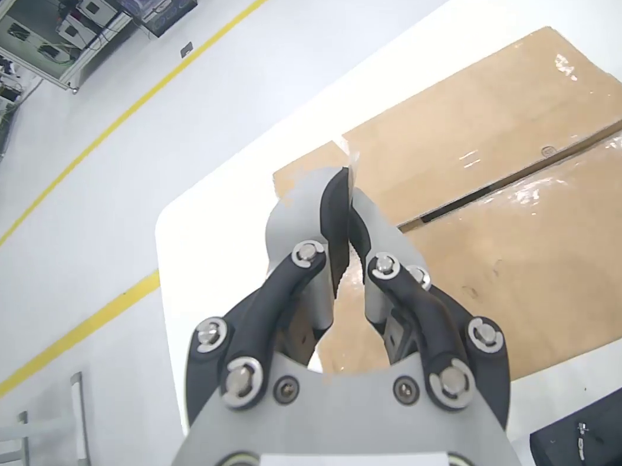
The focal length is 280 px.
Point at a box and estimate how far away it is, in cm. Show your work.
Location: (514, 209)
Endpoints: (439, 83), (585, 352)
Size in the image = √((585 − 439)² + (352 − 83)²) = 306 px
Real size ≈ 24.2 cm
Distance = focal length × real size ÷ size in the image = 280 × 24.2 ÷ 306 = 22.1 cm
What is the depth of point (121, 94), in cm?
226.8
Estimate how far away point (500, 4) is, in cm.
46.5
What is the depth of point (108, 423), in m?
1.215
